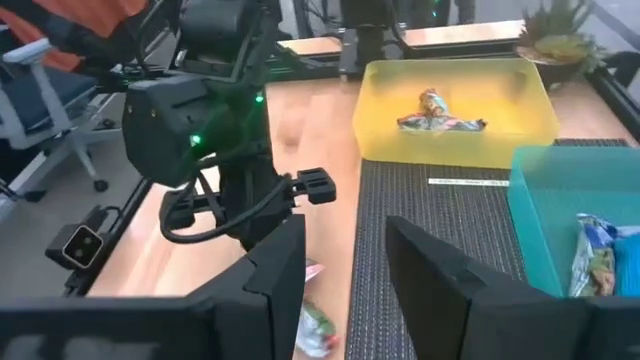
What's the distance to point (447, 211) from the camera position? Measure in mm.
approximately 407 mm
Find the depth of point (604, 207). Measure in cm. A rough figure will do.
approximately 38 cm
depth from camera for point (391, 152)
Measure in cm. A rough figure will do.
approximately 47 cm
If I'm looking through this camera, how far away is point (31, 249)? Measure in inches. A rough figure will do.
approximately 64 in
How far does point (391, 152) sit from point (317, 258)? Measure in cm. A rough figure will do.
approximately 19 cm
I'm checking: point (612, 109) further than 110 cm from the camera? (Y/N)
N
